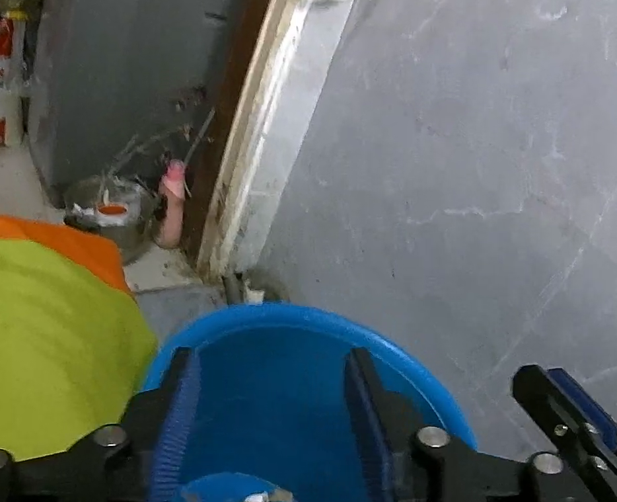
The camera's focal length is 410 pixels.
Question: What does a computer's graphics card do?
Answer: It processes and renders the images shown on the screen.

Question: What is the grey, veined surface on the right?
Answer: Wall

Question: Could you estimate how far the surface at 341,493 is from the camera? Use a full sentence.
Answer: The camera is separated from the surface at 341,493 by 40.8 cm.

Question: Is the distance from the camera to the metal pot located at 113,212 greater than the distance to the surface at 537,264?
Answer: yes

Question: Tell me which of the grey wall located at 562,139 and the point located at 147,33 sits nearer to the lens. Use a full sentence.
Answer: Looking at the grey wall located at 562,139 and the point located at 147,33, the camera sits closer to the grey wall.

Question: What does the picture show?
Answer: A gripper is held over a round container beside a marbled wall, with bright fabric to the left and some clutter in the background.

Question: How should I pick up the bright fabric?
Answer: Pinch a loose fold gently and lift it slowly so it doesn't snag.

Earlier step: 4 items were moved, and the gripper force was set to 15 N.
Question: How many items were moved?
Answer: 4 items

